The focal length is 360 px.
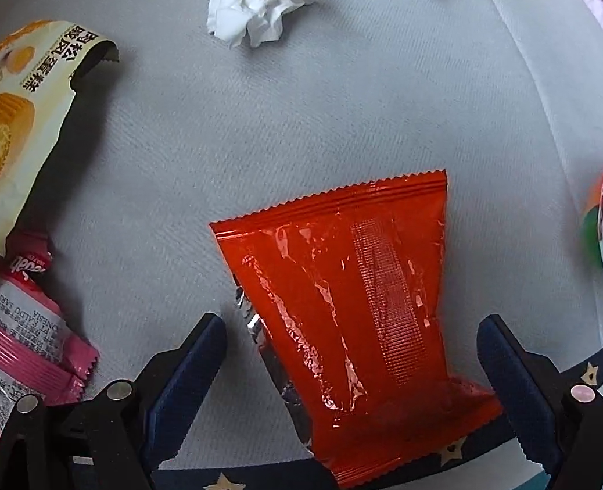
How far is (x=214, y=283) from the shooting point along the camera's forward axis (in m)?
0.128

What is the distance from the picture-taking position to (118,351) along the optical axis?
120mm

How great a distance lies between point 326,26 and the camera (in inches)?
6.16

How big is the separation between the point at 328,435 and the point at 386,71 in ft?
0.511

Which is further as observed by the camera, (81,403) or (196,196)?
(196,196)

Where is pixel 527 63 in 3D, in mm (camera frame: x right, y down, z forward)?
(137, -113, 167)

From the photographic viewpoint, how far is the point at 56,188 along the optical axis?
12.8 cm

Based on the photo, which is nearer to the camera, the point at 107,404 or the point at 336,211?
the point at 107,404

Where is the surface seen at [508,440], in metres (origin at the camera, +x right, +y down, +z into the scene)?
(0.089, 0.090, 0.123)

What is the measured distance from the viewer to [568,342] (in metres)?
0.135

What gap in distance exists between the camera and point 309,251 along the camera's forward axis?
0.110 metres

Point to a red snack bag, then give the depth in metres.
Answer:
(354,301), 0.105 metres

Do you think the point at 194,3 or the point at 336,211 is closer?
the point at 336,211

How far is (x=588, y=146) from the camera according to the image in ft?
0.528

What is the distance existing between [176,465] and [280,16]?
0.628 feet

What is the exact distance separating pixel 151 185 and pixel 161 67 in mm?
60

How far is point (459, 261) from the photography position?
0.454 feet

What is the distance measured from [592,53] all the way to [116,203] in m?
0.338
